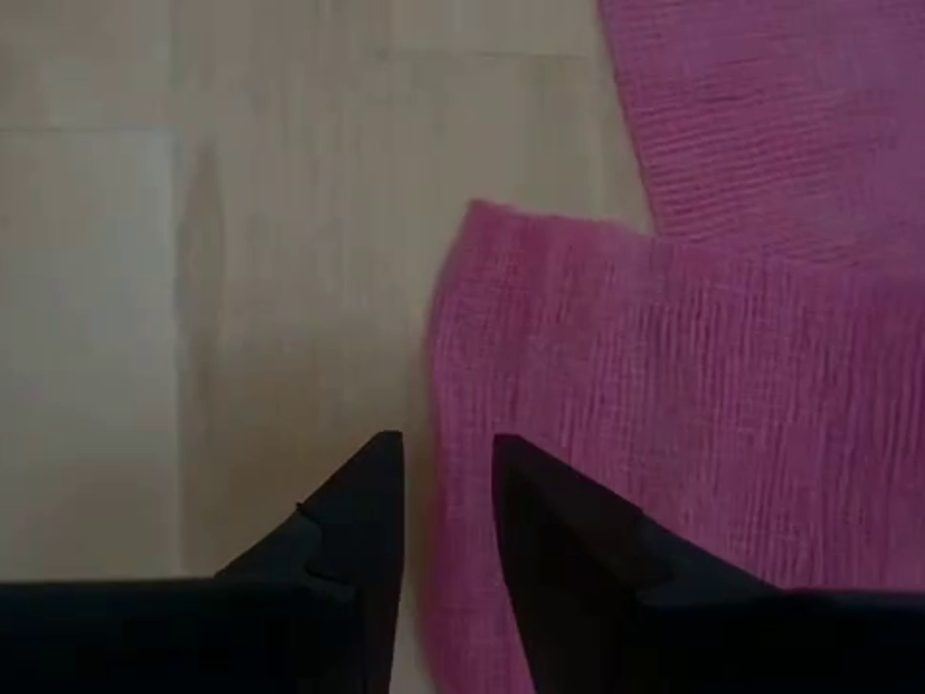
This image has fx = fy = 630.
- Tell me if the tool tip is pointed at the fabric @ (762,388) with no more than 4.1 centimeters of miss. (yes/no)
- no
